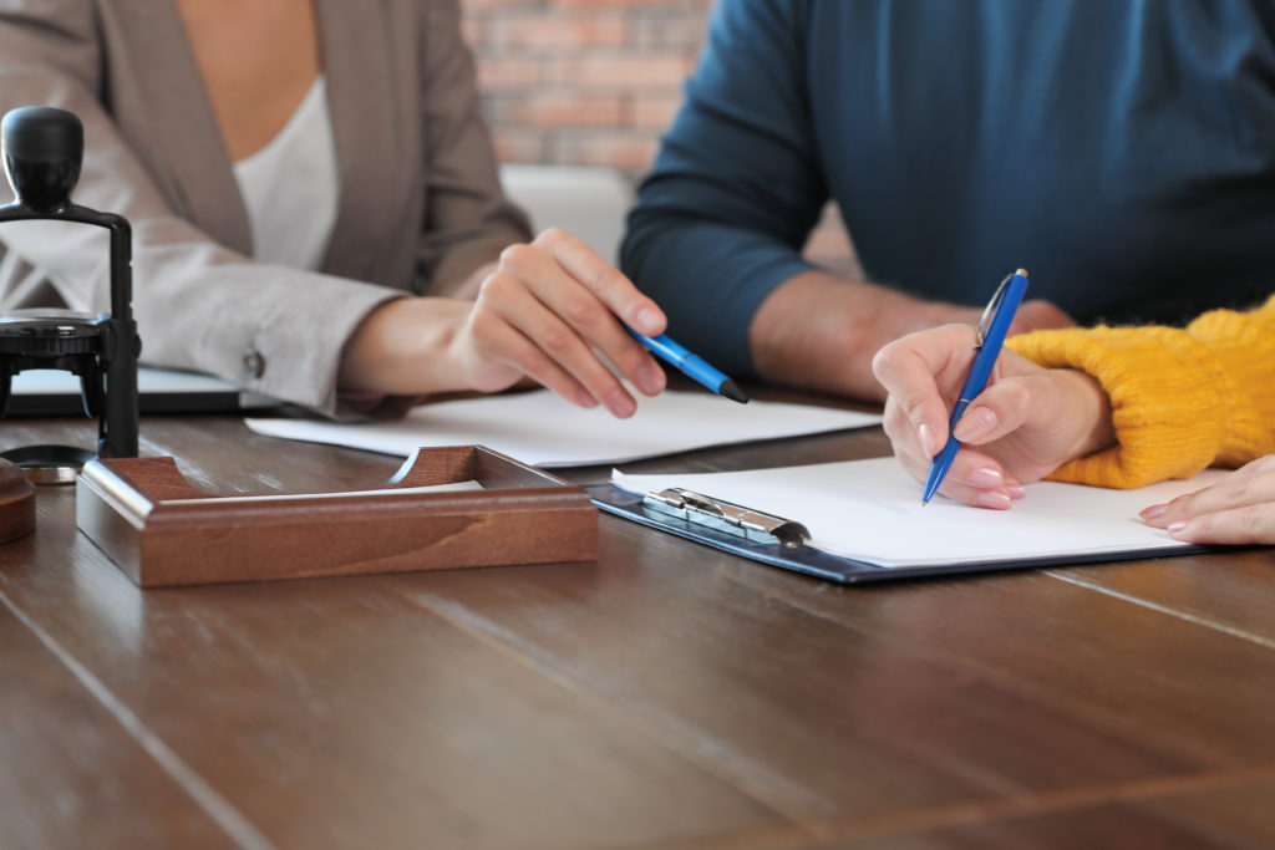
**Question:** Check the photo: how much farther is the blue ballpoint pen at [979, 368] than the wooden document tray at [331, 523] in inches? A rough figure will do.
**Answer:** 7

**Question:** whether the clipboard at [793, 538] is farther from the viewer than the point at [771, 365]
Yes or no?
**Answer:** No

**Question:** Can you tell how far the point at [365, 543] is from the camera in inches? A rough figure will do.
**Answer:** 38

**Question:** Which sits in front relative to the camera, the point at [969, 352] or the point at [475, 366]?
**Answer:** point at [969, 352]

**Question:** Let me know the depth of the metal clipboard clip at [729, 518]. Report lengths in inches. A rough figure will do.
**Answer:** 41

